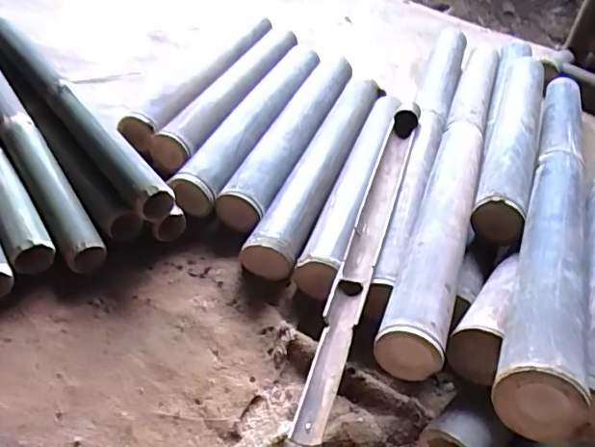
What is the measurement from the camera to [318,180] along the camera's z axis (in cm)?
88.8

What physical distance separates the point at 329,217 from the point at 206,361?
0.27 meters

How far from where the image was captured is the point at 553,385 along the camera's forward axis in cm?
44.4

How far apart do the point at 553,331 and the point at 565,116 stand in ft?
2.32

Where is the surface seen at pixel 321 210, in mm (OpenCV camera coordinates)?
(36, -20, 838)

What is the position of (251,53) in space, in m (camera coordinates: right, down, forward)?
(-0.098, -0.365, 1.182)

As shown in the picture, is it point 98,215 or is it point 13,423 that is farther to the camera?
point 98,215

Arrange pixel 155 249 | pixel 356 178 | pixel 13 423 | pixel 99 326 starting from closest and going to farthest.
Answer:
pixel 13 423 → pixel 99 326 → pixel 155 249 → pixel 356 178

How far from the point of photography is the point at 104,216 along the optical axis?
78.3 centimetres

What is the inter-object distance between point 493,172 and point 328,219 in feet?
0.84

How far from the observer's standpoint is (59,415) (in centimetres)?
61.9

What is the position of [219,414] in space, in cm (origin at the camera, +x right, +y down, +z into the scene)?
(-9.0, 22.2, 63.9)

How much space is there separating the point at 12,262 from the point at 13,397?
0.587 feet

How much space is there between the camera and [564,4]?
2379 millimetres

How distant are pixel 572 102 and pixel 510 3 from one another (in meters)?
1.46

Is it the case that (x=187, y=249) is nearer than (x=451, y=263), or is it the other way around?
(x=451, y=263)

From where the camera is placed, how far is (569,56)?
1.41m

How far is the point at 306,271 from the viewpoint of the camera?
754mm

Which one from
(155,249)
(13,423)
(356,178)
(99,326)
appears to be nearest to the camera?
(13,423)

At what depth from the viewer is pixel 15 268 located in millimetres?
720

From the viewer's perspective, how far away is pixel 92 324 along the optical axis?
716mm

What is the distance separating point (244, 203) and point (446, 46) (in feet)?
2.57

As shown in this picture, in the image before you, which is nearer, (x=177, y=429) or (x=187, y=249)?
(x=177, y=429)
